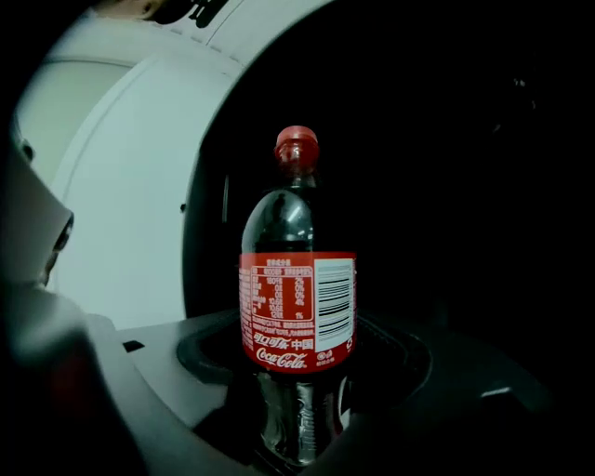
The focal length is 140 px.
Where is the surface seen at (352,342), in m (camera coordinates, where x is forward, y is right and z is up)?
(0.063, 0.029, -0.057)

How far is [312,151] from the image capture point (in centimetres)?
8.2

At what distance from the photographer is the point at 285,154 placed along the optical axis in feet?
0.27

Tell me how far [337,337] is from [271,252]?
0.166 feet

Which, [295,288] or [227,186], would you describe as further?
[227,186]

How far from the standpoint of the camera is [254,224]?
70 millimetres

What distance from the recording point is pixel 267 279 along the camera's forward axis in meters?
0.06

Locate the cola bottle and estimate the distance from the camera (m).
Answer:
[297,307], 0.054 m

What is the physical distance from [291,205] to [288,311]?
48 mm

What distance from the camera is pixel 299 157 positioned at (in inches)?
3.18

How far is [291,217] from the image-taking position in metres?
0.07

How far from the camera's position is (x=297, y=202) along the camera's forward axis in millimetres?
68

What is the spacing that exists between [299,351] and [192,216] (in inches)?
5.69

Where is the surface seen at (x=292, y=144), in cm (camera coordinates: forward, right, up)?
(8.0, -0.5, 6.0)

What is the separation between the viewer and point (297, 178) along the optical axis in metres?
0.08

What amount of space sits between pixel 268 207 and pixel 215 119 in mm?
133

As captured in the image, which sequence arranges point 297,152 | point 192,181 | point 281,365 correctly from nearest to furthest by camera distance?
point 281,365
point 297,152
point 192,181

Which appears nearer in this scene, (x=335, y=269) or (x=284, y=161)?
(x=335, y=269)
